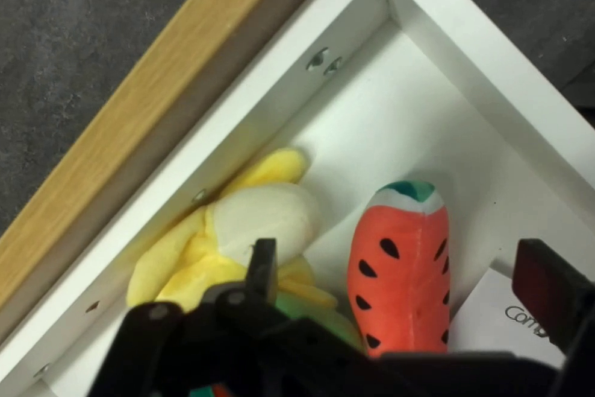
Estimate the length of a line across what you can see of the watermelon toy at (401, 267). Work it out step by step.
True span ≈ 5.1 cm
Opposite edges: (347, 269), (449, 267)
Span in the image = √((449 - 347)² + (269 - 267)²) = 102 px
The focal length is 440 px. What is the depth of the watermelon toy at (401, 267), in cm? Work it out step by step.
Depth = focal length × true span / span in the image = 440 × 5.1 / 102 = 22.0 cm
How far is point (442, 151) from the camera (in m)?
0.25
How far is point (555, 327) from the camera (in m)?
0.13
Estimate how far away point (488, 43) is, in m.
0.14
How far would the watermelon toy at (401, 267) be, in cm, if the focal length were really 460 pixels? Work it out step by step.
Depth = focal length × true span / span in the image = 460 × 5.1 / 102 = 23.0 cm
